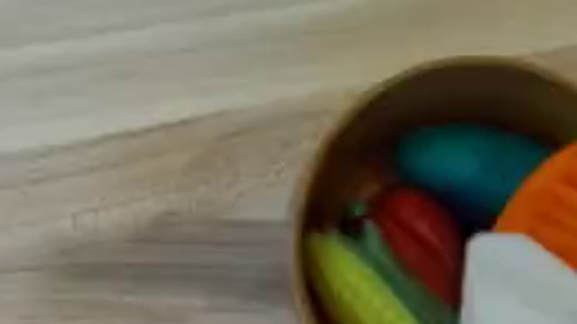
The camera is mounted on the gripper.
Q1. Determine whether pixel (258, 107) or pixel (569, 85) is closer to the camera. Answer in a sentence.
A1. Comparing pixel (258, 107) with pixel (569, 85), the nearer to the camera is pixel (569, 85).

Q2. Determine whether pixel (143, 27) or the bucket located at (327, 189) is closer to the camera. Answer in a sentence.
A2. Comparing pixel (143, 27) with the bucket located at (327, 189), the nearer to the camera is the bucket located at (327, 189).

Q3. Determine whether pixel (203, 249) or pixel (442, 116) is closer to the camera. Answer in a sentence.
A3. Comparing pixel (203, 249) with pixel (442, 116), the nearer to the camera is pixel (442, 116).

